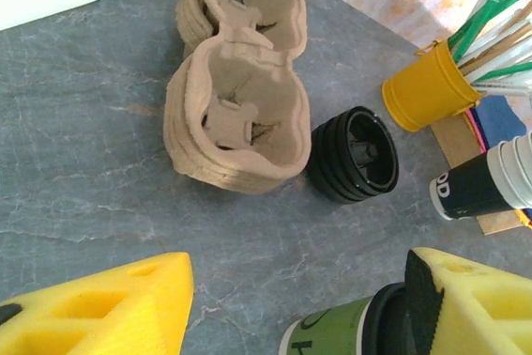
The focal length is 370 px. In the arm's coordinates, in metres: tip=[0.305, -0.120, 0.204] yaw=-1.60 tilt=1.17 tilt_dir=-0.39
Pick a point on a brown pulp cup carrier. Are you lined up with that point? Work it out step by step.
Brown pulp cup carrier: pixel (237, 108)
Where the gripper would land if lowered vertically: (95, 331)
Error right in the image ≈ 0.054 m
Error up in the image ≈ 0.165 m
Image right, in the arm's axes = (cos(yaw), sin(yaw)) = (cos(-1.60), sin(-1.60)) = (-0.029, -1.000)
Image up, in the arm's axes = (-sin(yaw), cos(yaw)) = (1.000, -0.029)
Move = error right · image right + error up · image up = 0.054 · (-0.029, -1.000) + 0.165 · (1.000, -0.029) = (0.163, -0.059) m
New position = tip + move = (0.305, -0.120) + (0.163, -0.059) = (0.468, -0.179) m
Distance to move = √(0.163² + (-0.059)²) = 0.173 m
Lined up (within 0.02 m)? 0.173 ≥ 0.02, so no
